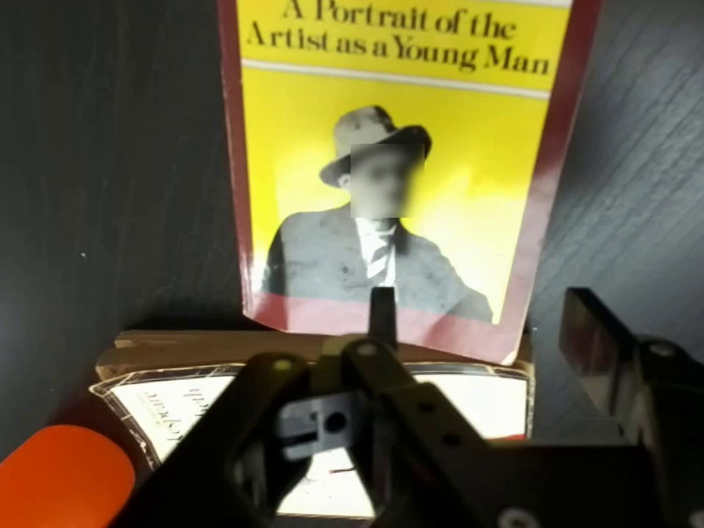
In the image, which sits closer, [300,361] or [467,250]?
[300,361]

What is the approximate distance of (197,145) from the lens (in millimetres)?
191

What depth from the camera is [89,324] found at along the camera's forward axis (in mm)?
245

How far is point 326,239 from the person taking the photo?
0.601ft

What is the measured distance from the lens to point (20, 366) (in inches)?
10.47

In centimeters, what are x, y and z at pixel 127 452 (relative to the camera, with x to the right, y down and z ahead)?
(-11.7, 9.8, 28.7)

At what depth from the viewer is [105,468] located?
0.273m

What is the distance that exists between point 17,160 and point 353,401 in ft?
0.557

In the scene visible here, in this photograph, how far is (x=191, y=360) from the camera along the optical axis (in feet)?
0.720

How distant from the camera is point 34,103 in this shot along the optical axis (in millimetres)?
193

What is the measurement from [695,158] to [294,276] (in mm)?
138

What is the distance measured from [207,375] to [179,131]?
0.094 metres

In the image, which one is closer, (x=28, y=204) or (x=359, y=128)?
(x=359, y=128)

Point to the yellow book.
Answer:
(486,169)

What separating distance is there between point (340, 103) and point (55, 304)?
6.44 inches

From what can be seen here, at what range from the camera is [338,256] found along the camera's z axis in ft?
0.608

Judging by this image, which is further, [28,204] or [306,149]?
[28,204]

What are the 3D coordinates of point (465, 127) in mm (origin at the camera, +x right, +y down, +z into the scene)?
(33, -40, 156)
